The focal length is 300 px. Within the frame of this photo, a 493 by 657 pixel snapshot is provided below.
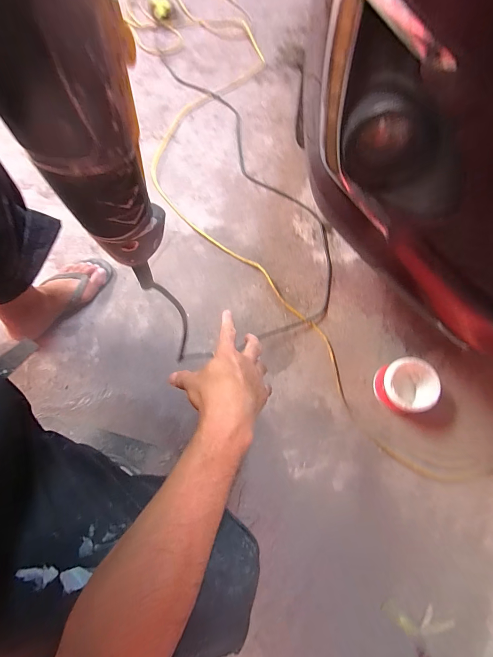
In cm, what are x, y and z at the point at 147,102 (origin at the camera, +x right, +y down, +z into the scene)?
(-30.6, -70.2, 92.7)

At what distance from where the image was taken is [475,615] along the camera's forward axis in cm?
56.6

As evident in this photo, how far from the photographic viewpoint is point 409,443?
25.05 inches

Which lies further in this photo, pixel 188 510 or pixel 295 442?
pixel 295 442

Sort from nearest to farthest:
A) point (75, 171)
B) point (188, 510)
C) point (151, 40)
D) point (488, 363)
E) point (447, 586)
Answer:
point (75, 171), point (188, 510), point (447, 586), point (488, 363), point (151, 40)

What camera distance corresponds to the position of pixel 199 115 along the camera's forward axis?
35.91 inches

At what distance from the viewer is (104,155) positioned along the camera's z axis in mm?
130

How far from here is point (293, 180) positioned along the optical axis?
0.84m

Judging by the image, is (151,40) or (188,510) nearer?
(188,510)

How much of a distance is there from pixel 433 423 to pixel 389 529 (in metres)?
0.23

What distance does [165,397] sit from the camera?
26.96 inches

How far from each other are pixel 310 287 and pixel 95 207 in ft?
2.12

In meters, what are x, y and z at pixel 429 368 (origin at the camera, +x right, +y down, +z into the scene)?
(0.381, 0.084, 0.622)

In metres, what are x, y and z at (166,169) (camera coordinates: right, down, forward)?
(-0.226, -0.452, 0.847)

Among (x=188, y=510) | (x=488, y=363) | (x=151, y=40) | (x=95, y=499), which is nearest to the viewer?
(x=188, y=510)

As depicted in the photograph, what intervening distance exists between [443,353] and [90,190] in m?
0.78

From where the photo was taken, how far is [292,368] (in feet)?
2.28

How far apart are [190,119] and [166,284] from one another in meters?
0.55

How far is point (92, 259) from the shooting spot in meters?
0.76

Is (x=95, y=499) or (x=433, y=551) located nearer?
(x=95, y=499)

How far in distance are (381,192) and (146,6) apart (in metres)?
1.26

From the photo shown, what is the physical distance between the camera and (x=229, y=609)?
284 millimetres

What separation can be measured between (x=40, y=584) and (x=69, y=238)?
0.76 m
